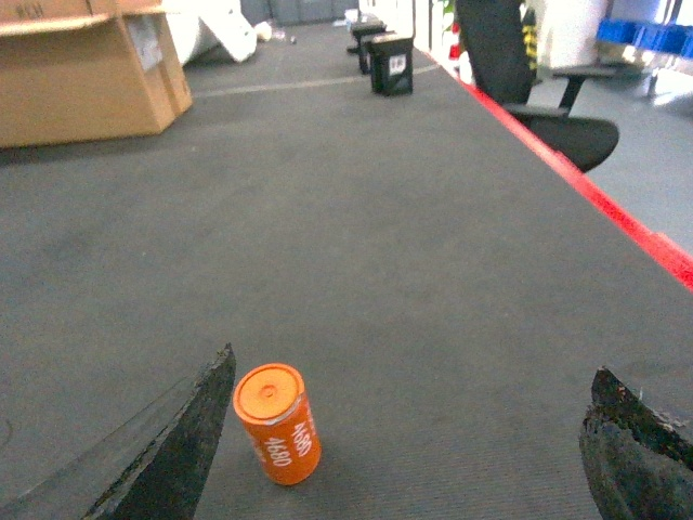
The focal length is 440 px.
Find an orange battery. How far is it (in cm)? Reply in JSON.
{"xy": [271, 400], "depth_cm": 27.3}
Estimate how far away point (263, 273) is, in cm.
52.8
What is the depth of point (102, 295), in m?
0.520
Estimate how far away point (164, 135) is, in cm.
101.9
